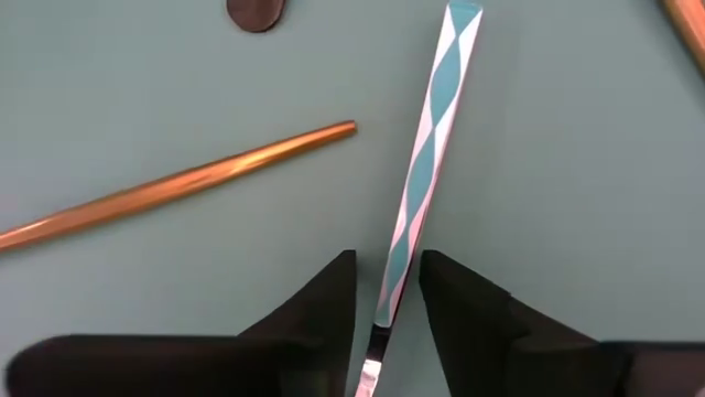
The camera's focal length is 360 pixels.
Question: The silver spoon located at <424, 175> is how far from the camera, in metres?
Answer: 0.102

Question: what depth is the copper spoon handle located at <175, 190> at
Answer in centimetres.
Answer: 10.8

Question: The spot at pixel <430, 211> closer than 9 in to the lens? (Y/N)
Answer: Y

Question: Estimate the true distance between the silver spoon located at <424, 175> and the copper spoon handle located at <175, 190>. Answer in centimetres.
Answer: 7.5

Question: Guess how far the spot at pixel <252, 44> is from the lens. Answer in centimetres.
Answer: 11.2

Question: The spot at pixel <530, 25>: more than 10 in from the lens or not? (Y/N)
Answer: N

